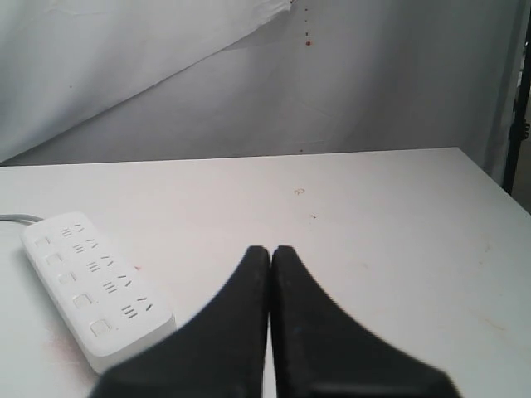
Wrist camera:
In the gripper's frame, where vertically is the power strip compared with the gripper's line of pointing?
Down by 152 mm.

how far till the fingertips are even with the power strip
186 mm.

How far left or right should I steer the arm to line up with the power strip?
Left by 125 mm.

